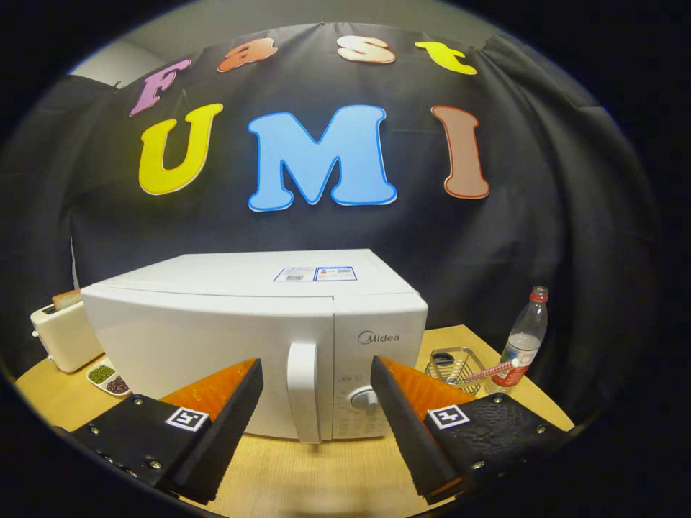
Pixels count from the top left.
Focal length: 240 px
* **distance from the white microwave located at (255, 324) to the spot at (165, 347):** 106 mm
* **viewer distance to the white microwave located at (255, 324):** 154 mm
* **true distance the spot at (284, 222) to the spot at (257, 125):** 314 mm
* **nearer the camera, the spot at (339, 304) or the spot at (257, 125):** The spot at (339, 304)
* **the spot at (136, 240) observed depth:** 501 mm
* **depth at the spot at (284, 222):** 538 mm
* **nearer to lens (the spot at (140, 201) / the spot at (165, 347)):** The spot at (165, 347)
